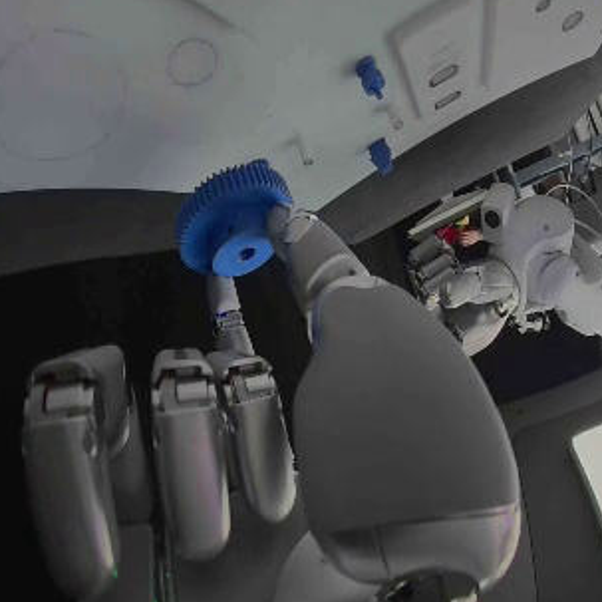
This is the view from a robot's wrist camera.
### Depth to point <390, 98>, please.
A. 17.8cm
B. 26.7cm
A. 17.8cm

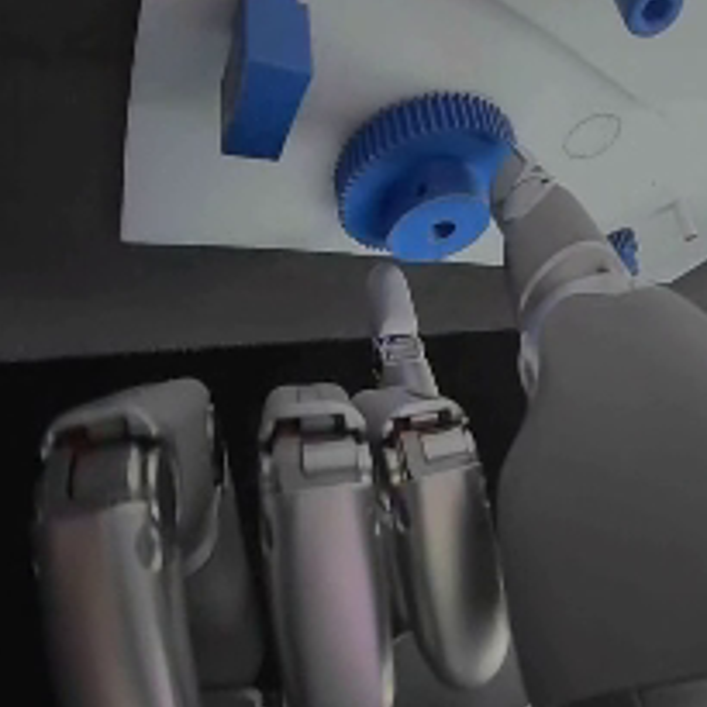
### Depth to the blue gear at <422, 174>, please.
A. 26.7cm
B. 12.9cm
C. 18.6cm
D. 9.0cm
B. 12.9cm

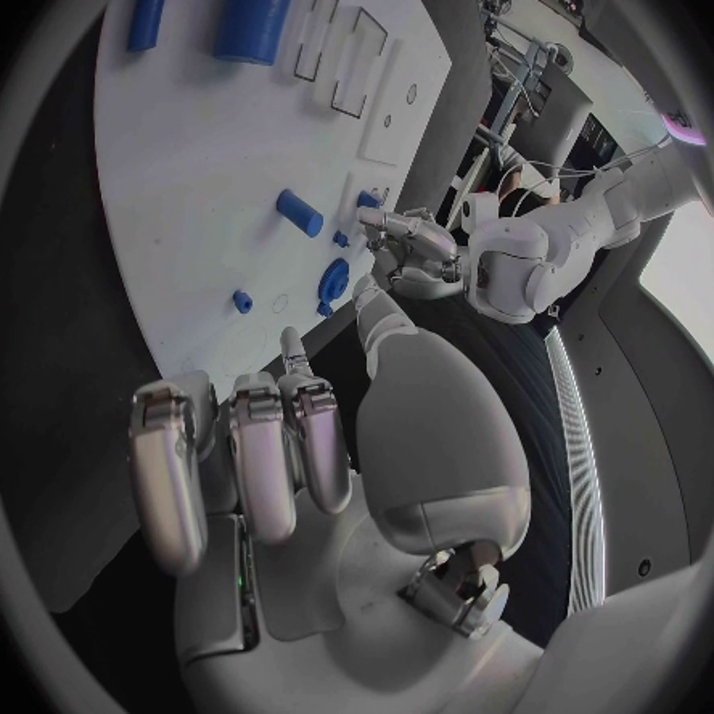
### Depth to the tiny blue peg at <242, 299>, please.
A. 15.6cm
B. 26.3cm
A. 15.6cm

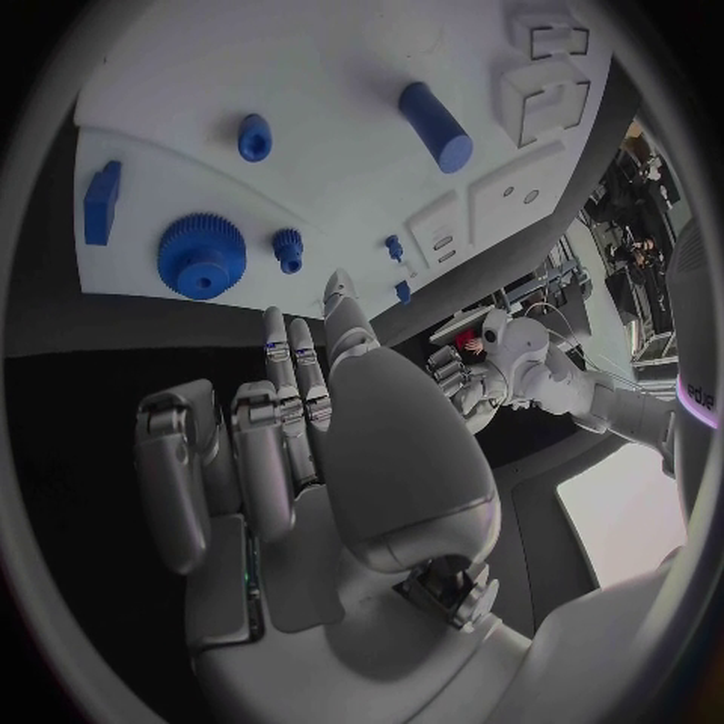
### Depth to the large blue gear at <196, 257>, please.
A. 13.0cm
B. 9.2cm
B. 9.2cm

